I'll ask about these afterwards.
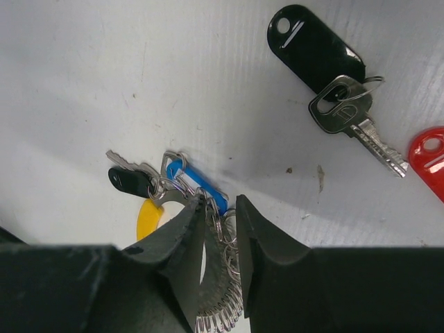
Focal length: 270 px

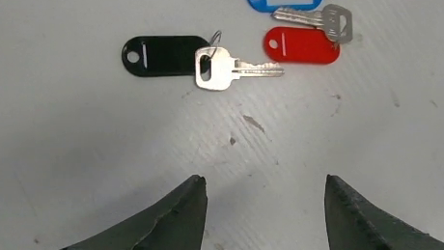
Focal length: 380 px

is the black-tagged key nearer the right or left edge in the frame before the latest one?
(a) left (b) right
b
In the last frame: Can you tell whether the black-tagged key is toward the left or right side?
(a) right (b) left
b
